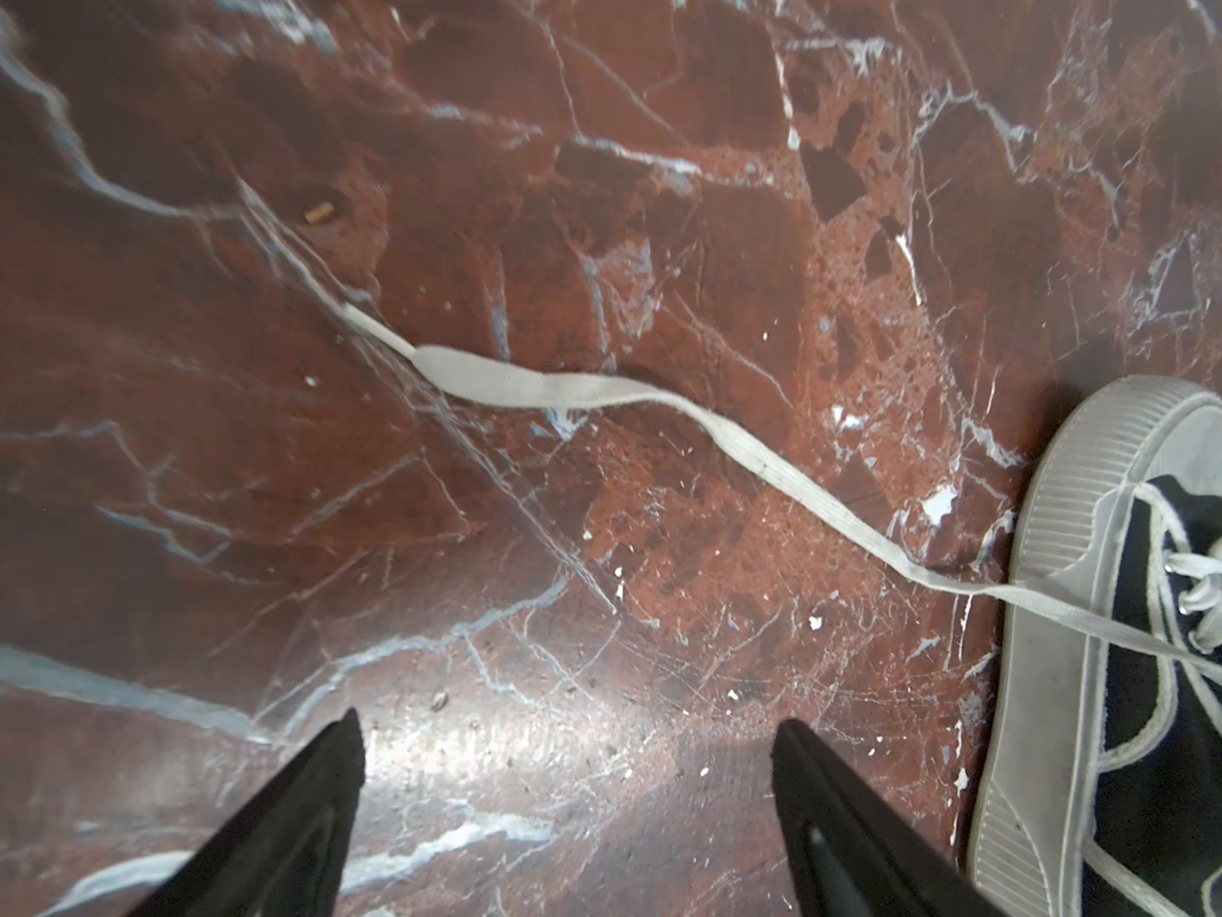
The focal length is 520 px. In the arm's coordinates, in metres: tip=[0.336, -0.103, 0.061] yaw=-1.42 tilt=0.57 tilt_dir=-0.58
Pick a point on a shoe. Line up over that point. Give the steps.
Shoe: pixel (1136, 804)
Where the gripper would land: (483, 643)
Gap right in the picture ≈ 0.227 m
Gap up in the picture ≈ -0.073 m
Picture right, in the arm's axes = (cos(yaw), sin(yaw)) = (cos(-1.42), sin(-1.42)) = (0.150, -0.989)
Picture up, in the arm's axes = (-sin(yaw), cos(yaw)) = (0.989, 0.150)
Move = gap right × picture right + gap up × picture up = 0.227 × (0.150, -0.989) + (-0.073) × (0.989, 0.150) = (-0.038, -0.235) m
Target = tip + move = (0.336, -0.103) + (-0.038, -0.235) = (0.298, -0.338) m
Length of the move = √((-0.038)² + (-0.235)²) = 0.238 m
Lined up before moving (within 0.02 m)? 0.238 ≥ 0.02, so no
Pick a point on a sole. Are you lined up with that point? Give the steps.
Sole: pixel (1136, 434)
Where the gripper would land: (483, 643)
Gap right in the picture ≈ 0.267 m
Gap up in the picture ≈ 0.052 m
Picture right, in the arm's axes = (cos(yaw), sin(yaw)) = (cos(-1.42), sin(-1.42)) = (0.150, -0.989)
Picture up, in the arm's axes = (-sin(yaw), cos(yaw)) = (0.989, 0.150)
Move = gap right × picture right + gap up × picture up = 0.267 × (0.150, -0.989) + 0.052 × (0.989, 0.150) = (0.091, -0.256) m
Target = tip + move = (0.336, -0.103) + (0.091, -0.256) = (0.427, -0.359) m
Length of the move = √(0.091² + (-0.256)²) = 0.272 m
Lined up (within 0.02 m)? 0.272 ≥ 0.02, so no
